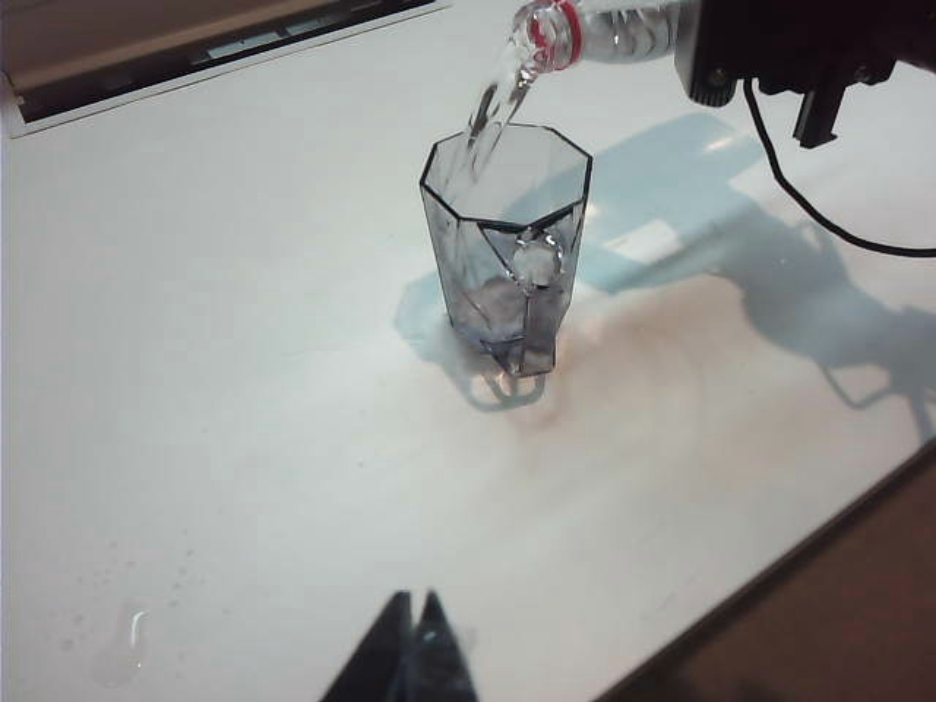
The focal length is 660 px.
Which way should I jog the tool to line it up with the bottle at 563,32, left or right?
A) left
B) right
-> B
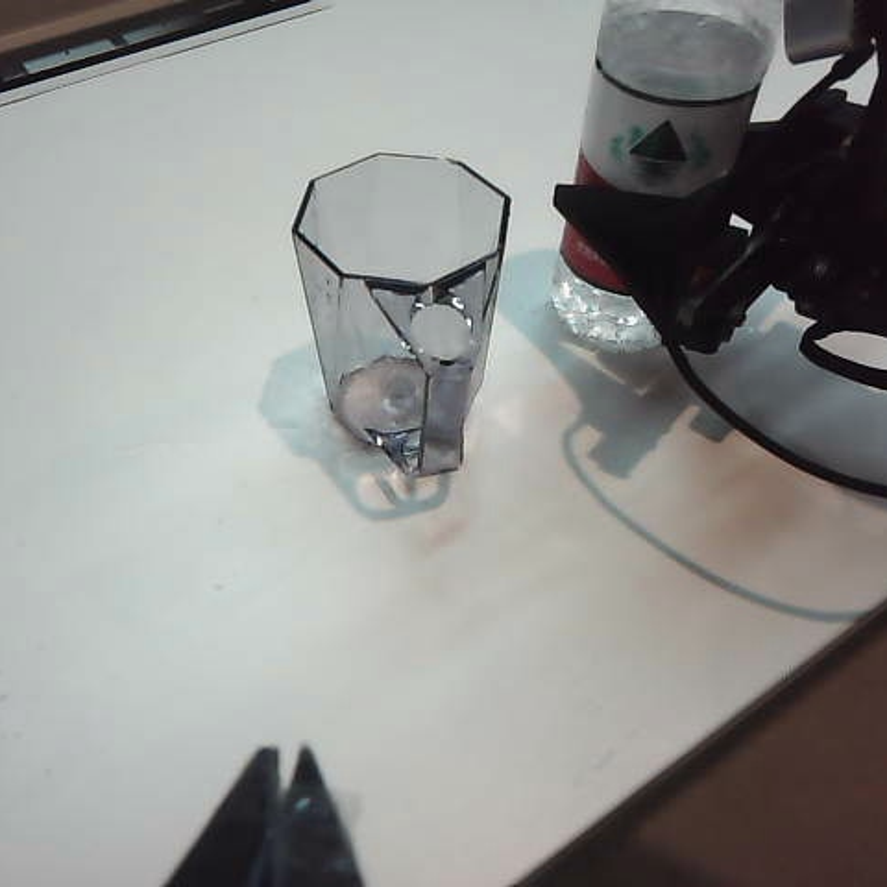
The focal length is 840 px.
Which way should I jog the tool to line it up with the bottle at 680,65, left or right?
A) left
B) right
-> B
